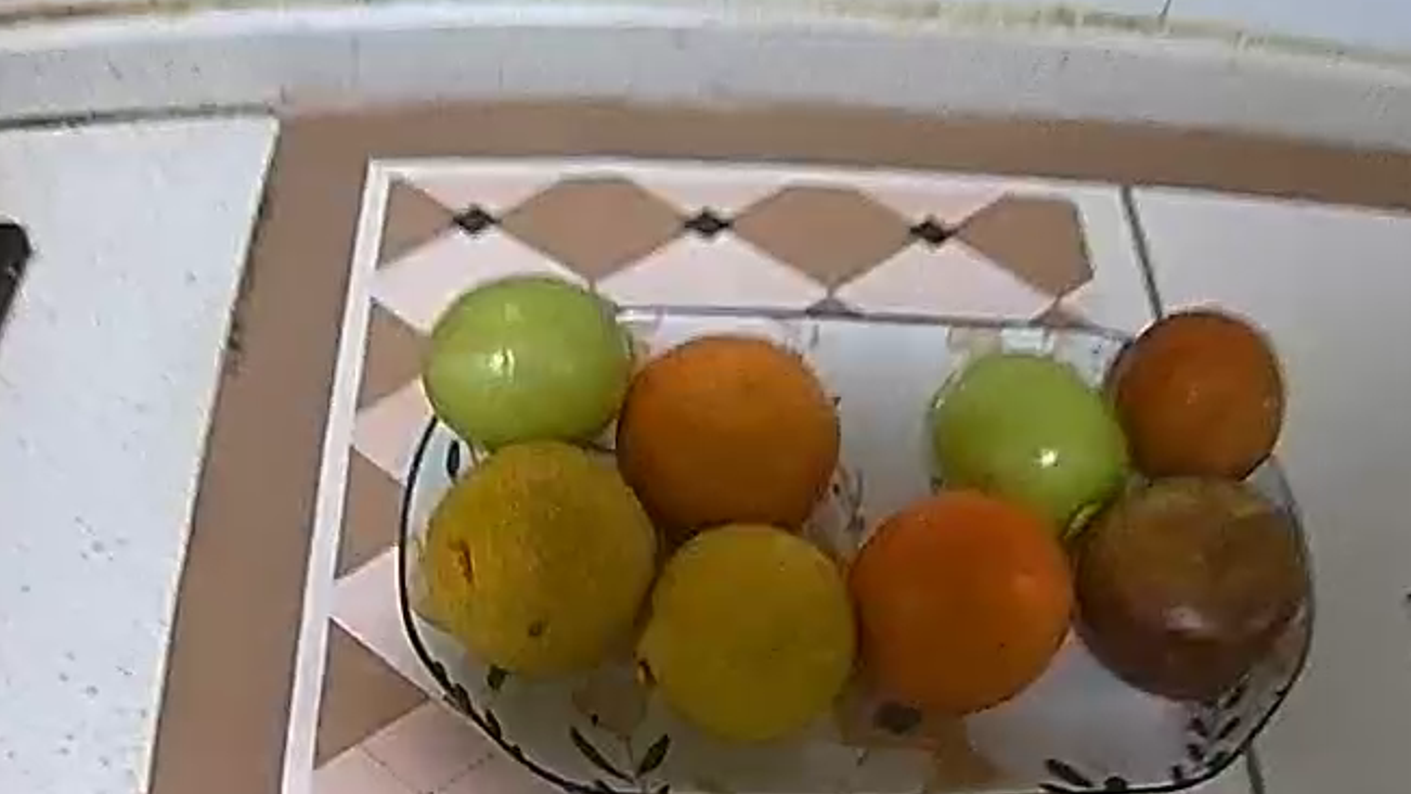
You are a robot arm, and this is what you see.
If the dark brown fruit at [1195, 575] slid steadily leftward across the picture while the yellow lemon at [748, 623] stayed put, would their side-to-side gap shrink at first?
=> Yes.
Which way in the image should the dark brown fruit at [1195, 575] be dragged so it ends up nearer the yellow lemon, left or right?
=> Left.
